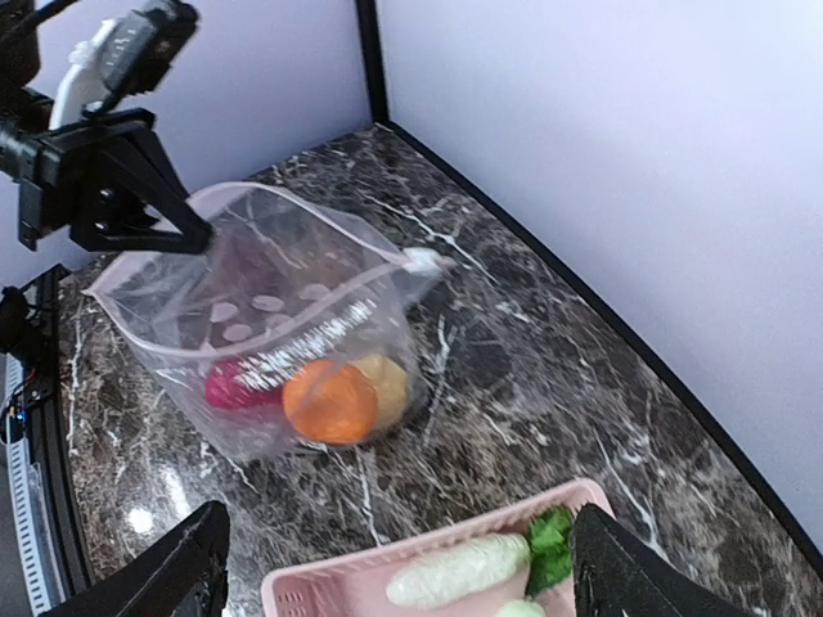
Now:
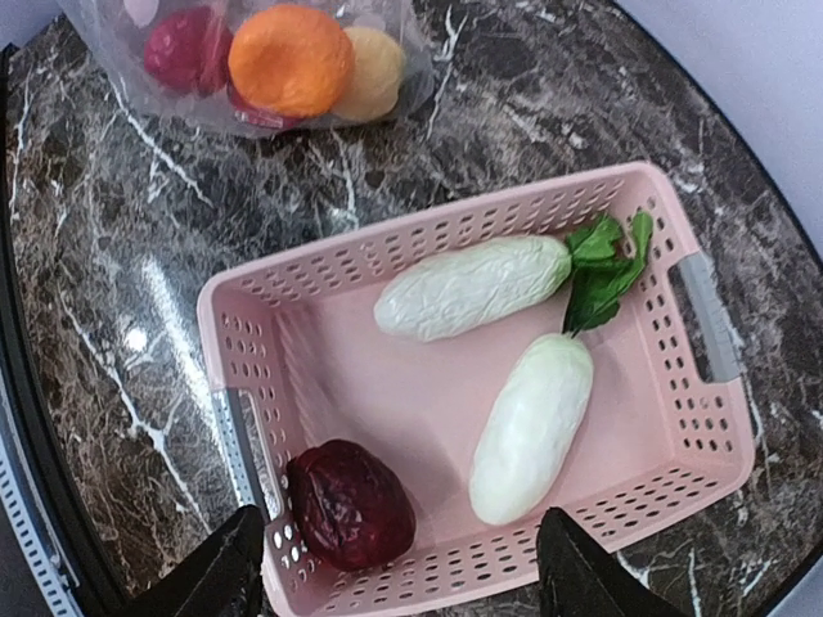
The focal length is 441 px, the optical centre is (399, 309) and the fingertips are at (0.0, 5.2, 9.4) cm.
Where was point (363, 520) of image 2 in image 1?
out of view
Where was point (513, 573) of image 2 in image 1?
out of view
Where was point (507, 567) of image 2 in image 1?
out of view
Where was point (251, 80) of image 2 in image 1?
[302, 422]
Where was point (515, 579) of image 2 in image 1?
out of view
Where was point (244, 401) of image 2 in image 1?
out of view
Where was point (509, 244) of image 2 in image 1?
[482, 545]
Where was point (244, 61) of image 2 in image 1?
[297, 409]
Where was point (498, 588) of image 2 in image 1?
out of view
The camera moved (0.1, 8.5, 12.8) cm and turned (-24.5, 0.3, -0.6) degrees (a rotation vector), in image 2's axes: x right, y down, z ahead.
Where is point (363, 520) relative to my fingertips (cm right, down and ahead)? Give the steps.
In image 1: out of view, so can't triangulate
Depth ≈ 22.4 cm
Right of the camera ≈ -2.0 cm
Down from the camera ≈ 11.6 cm
From the fingertips = (right, down, depth) − fingertips = (-2.0, 11.6, 22.4) − (0.0, 5.2, 9.4) = (-2.0, 6.4, 13.0) cm
Would closing now pinch that exact spot? no
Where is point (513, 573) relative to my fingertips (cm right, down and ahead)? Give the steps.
In image 1: out of view, so can't triangulate
Depth ≈ 20.1 cm
Right of the camera ≈ 6.1 cm
Down from the camera ≈ 14.1 cm
From the fingertips = (right, down, depth) − fingertips = (6.1, 14.1, 20.1) − (0.0, 5.2, 9.4) = (6.1, 8.9, 10.7) cm
Would closing now pinch that exact spot? no
